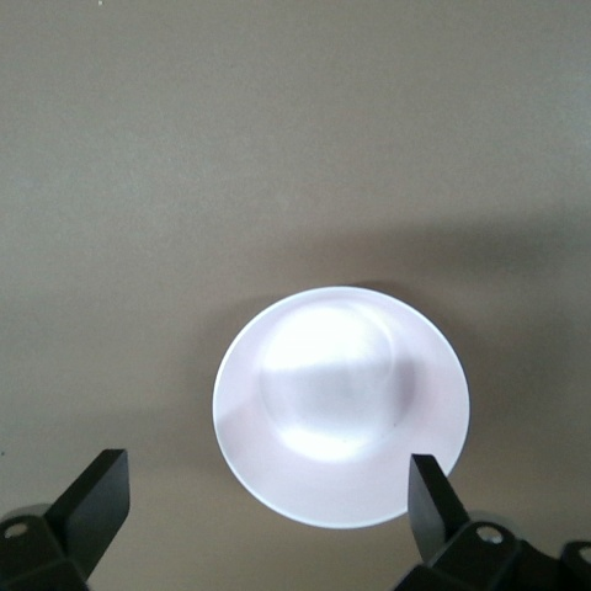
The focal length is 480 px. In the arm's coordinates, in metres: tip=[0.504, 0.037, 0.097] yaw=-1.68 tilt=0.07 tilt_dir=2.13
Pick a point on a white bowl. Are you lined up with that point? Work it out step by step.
White bowl: pixel (340, 382)
Going straight down, the gripper lands at: (290, 389)
Error right in the image ≈ 0.028 m
Error up in the image ≈ 0.004 m
Image right, in the arm's axes = (cos(yaw), sin(yaw)) = (cos(-1.68), sin(-1.68)) = (-0.109, -0.994)
Image up, in the arm's axes = (-sin(yaw), cos(yaw)) = (0.994, -0.109)
Move = error right · image right + error up · image up = 0.028 · (-0.109, -0.994) + 0.004 · (0.994, -0.109) = (0.001, -0.028) m
Goal = tip + move = (0.504, 0.037) + (0.001, -0.028) = (0.505, 0.009) m
Length of the move = √(0.001² + (-0.028)²) = 0.028 m
Lined up (within 0.02 m)? 0.028 ≥ 0.02, so no
